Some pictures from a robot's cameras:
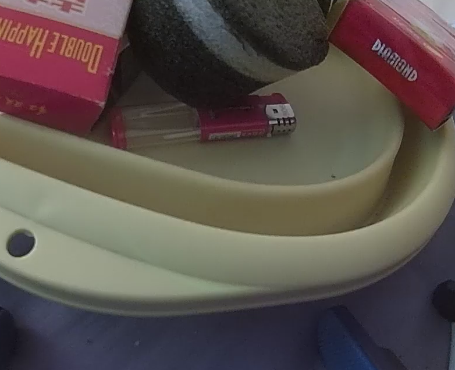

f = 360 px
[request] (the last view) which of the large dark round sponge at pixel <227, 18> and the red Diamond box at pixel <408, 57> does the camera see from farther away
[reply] My answer is the red Diamond box.
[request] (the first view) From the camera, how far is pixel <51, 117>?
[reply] That's 9.3 centimetres.
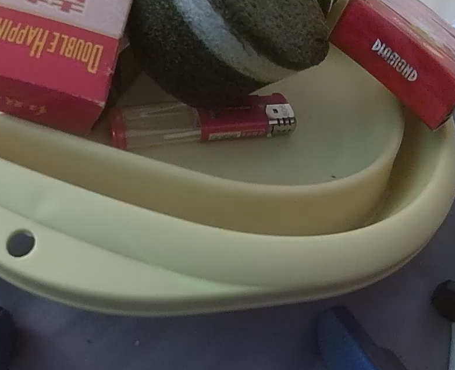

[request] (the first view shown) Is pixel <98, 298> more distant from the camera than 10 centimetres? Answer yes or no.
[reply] no
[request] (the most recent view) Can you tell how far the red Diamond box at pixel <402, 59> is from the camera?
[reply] The camera is 11.6 centimetres from the red Diamond box at pixel <402, 59>.
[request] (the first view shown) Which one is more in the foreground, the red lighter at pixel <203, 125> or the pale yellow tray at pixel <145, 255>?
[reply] The pale yellow tray is in front.
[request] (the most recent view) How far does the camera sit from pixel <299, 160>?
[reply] 14.6 centimetres or so.
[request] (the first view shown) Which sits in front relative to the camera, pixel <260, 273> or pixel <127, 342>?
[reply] That would be pixel <260, 273>.
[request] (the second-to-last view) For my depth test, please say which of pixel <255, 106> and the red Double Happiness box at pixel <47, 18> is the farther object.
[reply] Pixel <255, 106> is the farther one.
